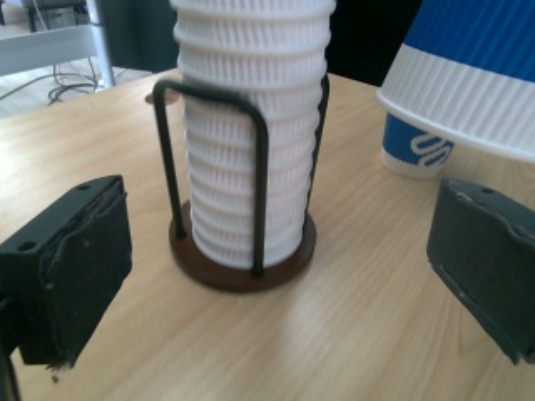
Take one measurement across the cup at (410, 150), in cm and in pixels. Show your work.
True size ≈ 6.0 cm
Edges: (382, 138), (442, 165)
Size in pixels = √((442 - 382)² + (165 - 138)²) = 66 px
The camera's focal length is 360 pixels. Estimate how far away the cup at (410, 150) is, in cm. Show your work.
Depth = focal length × true size / size in pixels = 360 × 6.0 / 66 = 32.7 cm
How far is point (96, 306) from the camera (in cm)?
8.1
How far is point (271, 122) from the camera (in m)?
0.175
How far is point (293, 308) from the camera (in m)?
0.227
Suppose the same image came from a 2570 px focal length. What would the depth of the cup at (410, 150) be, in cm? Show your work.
Depth = focal length × true size / size in pixels = 2570 × 6.0 / 66 = 233.6 cm
